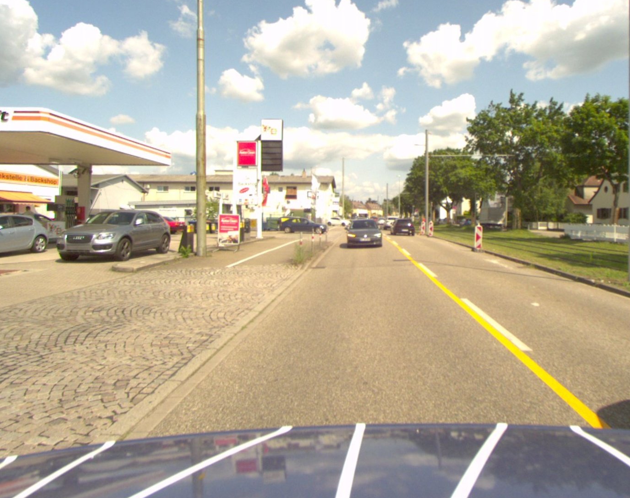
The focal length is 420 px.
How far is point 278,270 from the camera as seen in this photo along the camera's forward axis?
12997mm

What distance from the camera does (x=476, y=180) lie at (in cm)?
5280

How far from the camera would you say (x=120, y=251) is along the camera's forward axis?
537 inches

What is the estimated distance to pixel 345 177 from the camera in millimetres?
75854

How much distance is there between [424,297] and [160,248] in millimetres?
10994

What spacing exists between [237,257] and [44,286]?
6.79 meters

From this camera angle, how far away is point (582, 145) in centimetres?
2318

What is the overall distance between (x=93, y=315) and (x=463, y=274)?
951cm

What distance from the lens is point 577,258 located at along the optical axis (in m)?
16.9

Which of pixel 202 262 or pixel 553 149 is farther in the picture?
pixel 553 149

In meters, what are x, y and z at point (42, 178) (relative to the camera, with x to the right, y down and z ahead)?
(-18.83, -5.12, 31.53)

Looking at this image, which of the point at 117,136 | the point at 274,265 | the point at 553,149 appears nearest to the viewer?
the point at 274,265

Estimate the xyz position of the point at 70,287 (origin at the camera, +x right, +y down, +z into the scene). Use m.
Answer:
(-5.44, 0.83, 10.33)

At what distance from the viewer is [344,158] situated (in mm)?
75566

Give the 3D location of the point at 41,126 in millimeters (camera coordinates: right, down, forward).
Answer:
(-8958, -4112, 14742)

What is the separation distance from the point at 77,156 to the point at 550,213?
53798 mm

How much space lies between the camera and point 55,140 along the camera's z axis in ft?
52.0

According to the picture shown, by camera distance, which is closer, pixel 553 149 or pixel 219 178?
pixel 553 149

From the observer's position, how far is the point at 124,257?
1399 cm

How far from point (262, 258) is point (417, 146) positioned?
2862 centimetres

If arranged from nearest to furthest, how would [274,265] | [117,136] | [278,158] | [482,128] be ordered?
[274,265] → [117,136] → [278,158] → [482,128]

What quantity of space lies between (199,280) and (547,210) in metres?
54.4
